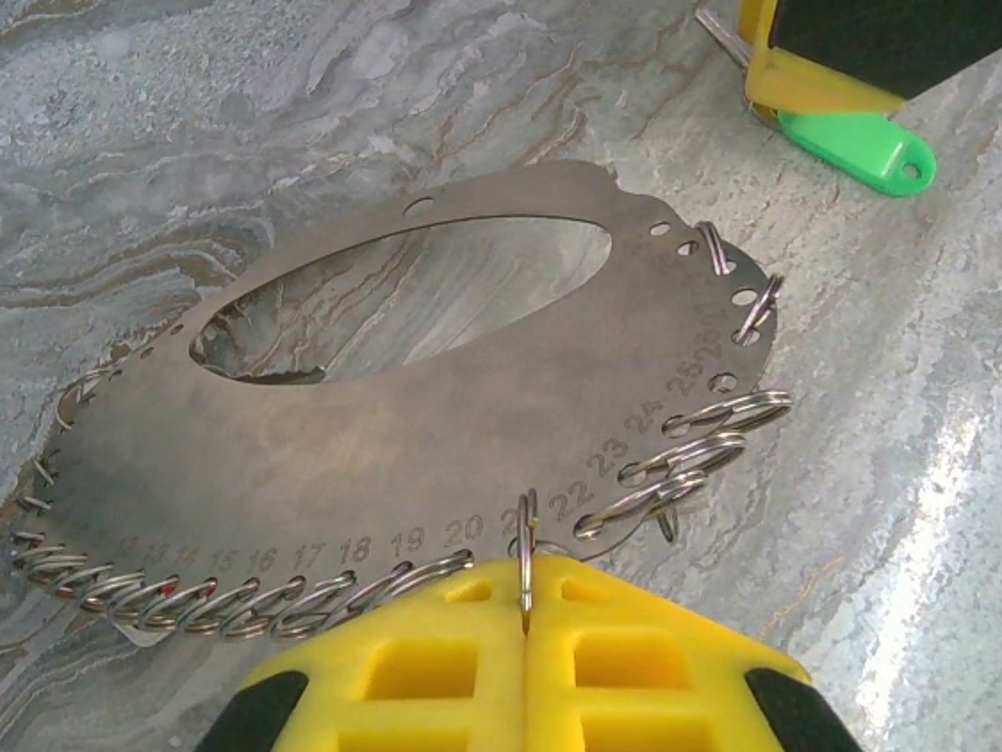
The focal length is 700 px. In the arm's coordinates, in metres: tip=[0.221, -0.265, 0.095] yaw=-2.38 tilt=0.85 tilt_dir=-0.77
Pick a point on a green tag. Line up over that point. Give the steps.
Green tag: pixel (869, 147)
Going straight down, the gripper lands at: (540, 614)
Offset right in the picture ≈ 0.095 m
Offset up in the picture ≈ 0.120 m
Picture right, in the arm's axes = (cos(yaw), sin(yaw)) = (cos(-2.38), sin(-2.38)) = (-0.724, -0.690)
Picture up, in the arm's axes = (-sin(yaw), cos(yaw)) = (0.690, -0.724)
Move = offset right × picture right + offset up × picture up = 0.095 × (-0.724, -0.690) + 0.120 × (0.690, -0.724) = (0.014, -0.152) m
Target = tip + move = (0.221, -0.265) + (0.014, -0.152) = (0.235, -0.417) m
Length of the move = √(0.014² + (-0.152)²) = 0.153 m
Lined up before moving (within 0.02 m)? 0.153 ≥ 0.02, so no
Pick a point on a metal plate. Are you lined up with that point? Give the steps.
Metal plate: pixel (195, 473)
Going straight down, the gripper lands at: (540, 614)
Offset right in the picture ≈ -0.084 m
Offset up in the picture ≈ 0.032 m
Picture right, in the arm's axes = (cos(yaw), sin(yaw)) = (cos(-2.38), sin(-2.38)) = (-0.724, -0.690)
Picture up, in the arm's axes = (-sin(yaw), cos(yaw)) = (0.690, -0.724)
Move = offset right × picture right + offset up × picture up = -0.084 × (-0.724, -0.690) + 0.032 × (0.690, -0.724) = (0.083, 0.035) m
Target = tip + move = (0.221, -0.265) + (0.083, 0.035) = (0.304, -0.230) m
Length of the move = √(0.083² + 0.035²) = 0.090 m
Lined up (within 0.02 m)? 0.090 ≥ 0.02, so no
